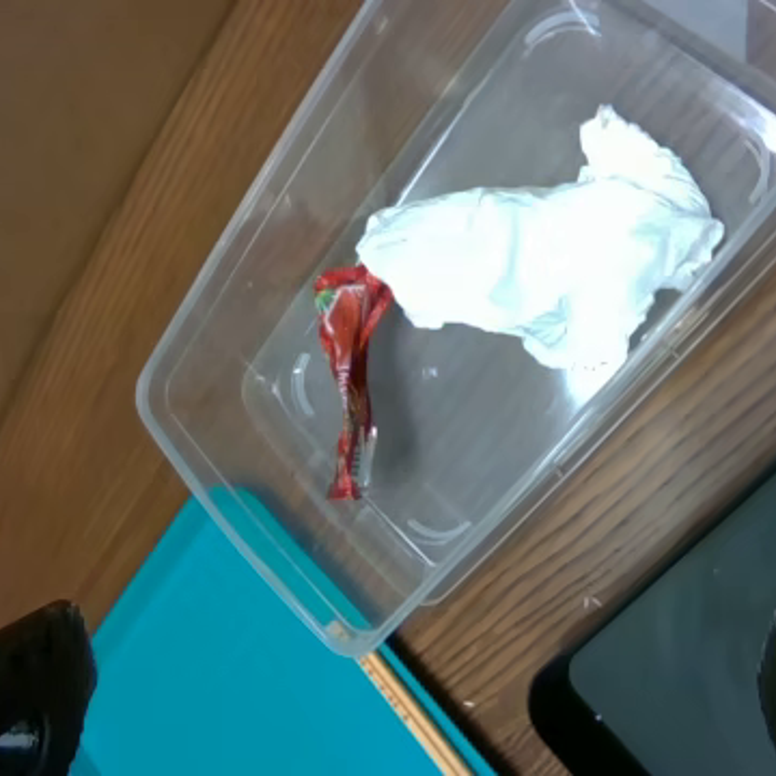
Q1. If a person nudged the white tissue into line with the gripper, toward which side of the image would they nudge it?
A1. left

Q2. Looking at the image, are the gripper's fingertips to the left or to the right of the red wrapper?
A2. right

